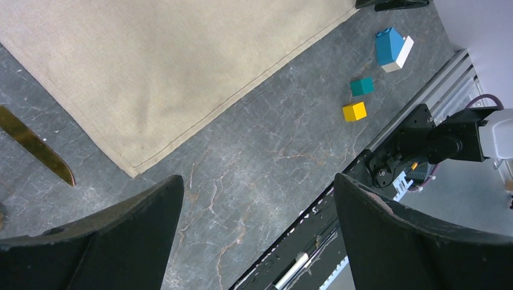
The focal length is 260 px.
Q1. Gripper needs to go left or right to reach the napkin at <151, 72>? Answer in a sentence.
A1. Compared with the jaws, the napkin is off to the left.

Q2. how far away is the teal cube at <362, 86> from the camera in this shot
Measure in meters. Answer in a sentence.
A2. From the look of it, the teal cube at <362, 86> is 0.436m from the camera.

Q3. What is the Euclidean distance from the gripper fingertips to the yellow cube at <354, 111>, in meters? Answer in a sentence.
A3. The Euclidean distance from the gripper fingertips to the yellow cube at <354, 111> is 0.328m.

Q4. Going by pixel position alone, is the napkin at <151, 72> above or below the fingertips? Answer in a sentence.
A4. In the photo, the napkin at <151, 72> is above the fingertips.

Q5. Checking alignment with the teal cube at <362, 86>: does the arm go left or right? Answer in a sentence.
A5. The teal cube at <362, 86> is positioned to the gripper's right.

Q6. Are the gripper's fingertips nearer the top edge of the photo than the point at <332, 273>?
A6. Yes.

